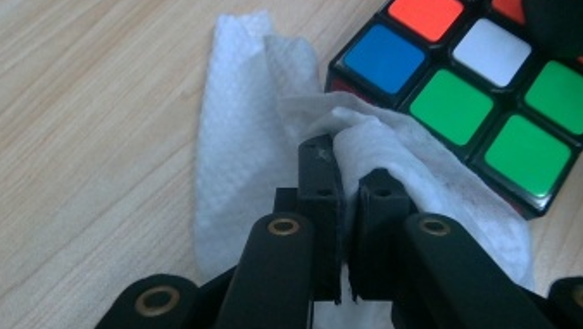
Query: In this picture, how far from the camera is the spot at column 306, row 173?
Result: 69 millimeters.
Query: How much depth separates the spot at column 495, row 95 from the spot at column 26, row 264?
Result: 44 millimeters.
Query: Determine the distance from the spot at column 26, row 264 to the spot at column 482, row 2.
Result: 158 millimeters.
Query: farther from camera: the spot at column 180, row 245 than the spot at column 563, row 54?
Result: Yes.
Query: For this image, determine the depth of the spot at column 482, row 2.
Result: 90 millimeters.
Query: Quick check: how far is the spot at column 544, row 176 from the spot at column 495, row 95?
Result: 20 millimeters.
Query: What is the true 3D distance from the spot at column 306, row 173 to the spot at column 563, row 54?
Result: 64 millimeters.
